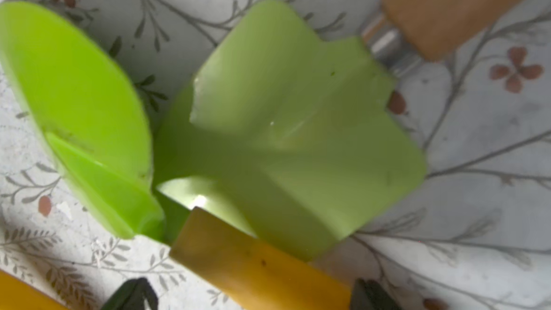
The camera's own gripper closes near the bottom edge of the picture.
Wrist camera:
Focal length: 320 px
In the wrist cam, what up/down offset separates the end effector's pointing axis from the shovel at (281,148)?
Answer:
Looks like 28mm up.
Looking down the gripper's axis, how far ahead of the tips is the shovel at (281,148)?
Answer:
Something like 33mm.
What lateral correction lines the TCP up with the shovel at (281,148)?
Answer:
For the shovel at (281,148): 9mm to the right.
